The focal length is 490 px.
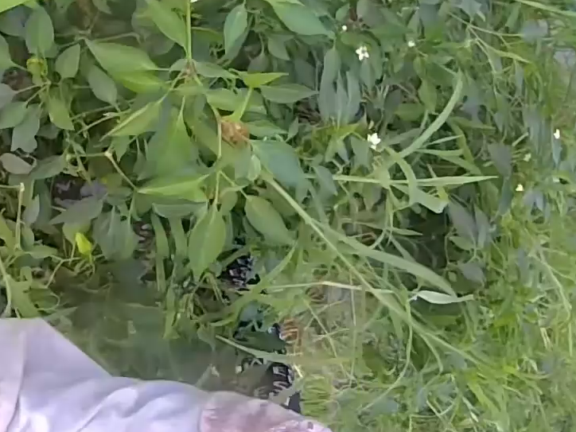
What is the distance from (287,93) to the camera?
1.357 feet

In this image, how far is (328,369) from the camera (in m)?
1.281

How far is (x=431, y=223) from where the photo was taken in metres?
0.903

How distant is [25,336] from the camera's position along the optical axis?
28.9 cm

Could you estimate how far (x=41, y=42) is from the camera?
333 mm

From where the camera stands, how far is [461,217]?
2.231ft

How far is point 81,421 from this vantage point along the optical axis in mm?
269

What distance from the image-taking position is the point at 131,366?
1.702 ft

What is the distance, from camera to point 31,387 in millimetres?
265
